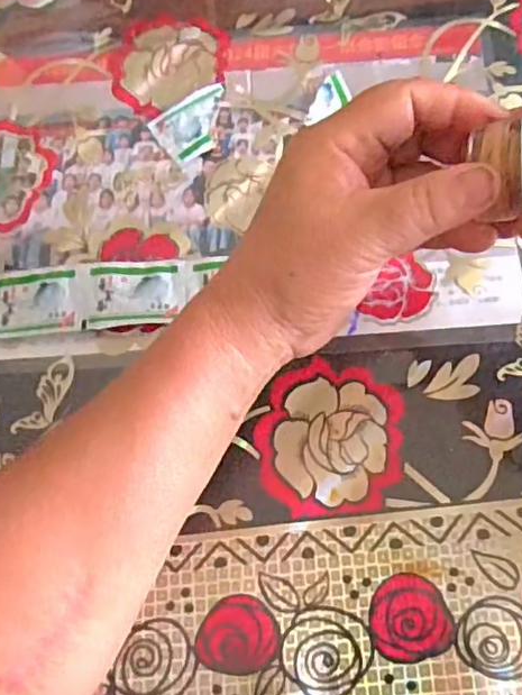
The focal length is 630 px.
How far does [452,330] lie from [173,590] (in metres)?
0.186

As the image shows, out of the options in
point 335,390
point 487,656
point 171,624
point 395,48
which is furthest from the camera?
point 395,48

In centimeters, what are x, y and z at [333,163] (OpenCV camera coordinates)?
(2.8, -6.5, 23.1)

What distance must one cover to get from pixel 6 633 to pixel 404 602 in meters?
0.161

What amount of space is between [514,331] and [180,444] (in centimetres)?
18.0

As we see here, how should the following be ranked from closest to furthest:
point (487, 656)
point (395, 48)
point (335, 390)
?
point (487, 656) → point (335, 390) → point (395, 48)

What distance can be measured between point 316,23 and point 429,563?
0.330 m

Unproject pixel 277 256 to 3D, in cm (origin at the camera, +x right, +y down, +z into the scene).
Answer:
(0.7, -3.2, 23.3)

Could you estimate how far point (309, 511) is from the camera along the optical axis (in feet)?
0.965

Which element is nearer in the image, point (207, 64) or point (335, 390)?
point (335, 390)

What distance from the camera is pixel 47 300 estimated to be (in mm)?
350

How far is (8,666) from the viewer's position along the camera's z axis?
22.6 cm

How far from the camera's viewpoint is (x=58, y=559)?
9.24 inches

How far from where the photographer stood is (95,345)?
0.345 metres

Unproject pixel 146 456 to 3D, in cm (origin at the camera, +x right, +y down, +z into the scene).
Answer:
(-4.1, 4.1, 23.9)

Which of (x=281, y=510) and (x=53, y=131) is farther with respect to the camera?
(x=53, y=131)

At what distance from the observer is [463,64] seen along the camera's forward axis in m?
0.381

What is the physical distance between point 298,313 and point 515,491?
0.142 meters

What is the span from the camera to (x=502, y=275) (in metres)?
0.326

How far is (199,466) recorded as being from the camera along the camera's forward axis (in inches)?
10.21

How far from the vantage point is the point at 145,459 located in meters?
0.239

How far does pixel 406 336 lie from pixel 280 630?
0.506ft

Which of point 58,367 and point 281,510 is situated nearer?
point 281,510
